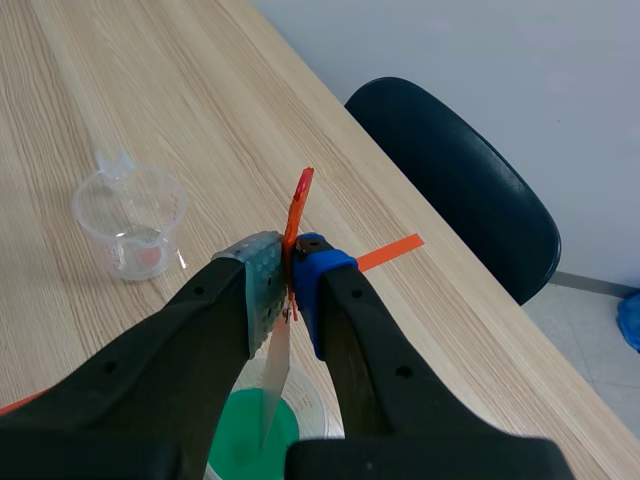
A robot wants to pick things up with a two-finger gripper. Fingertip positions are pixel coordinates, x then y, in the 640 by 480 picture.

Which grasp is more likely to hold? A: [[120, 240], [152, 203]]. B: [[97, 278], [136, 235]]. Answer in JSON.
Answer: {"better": "B", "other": "misses"}

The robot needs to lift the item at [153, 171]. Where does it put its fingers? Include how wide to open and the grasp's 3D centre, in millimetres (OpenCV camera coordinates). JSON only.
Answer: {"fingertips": [[66, 229], [111, 223]], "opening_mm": 37, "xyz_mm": [-216, -10, 355]}

